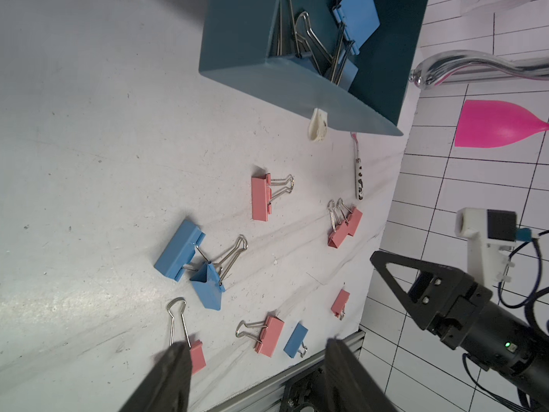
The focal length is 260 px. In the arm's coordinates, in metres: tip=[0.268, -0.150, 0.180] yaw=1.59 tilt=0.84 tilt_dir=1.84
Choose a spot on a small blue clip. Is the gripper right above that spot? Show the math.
Small blue clip: pixel (177, 255)
Spot straight below the gripper: (97, 230)
Gap right in the picture: about 0.057 m
Gap up in the picture: about -0.035 m
Picture right, in the arm's axes = (cos(yaw), sin(yaw)) = (cos(1.59), sin(1.59)) = (-0.019, 1.000)
Picture up, in the arm's axes = (-sin(yaw), cos(yaw)) = (-1.000, -0.019)
Move = gap right * picture right + gap up * picture up = 0.057 * (-0.019, 1.000) + (-0.035) * (-1.000, -0.019) = (0.034, 0.058) m
Goal = tip + move = (0.268, -0.150) + (0.034, 0.058) = (0.302, -0.092) m
Length of the move = sqrt(0.034^2 + 0.058^2) = 0.067 m
Lined up (within 0.02 m)? 0.067 >= 0.02, so no
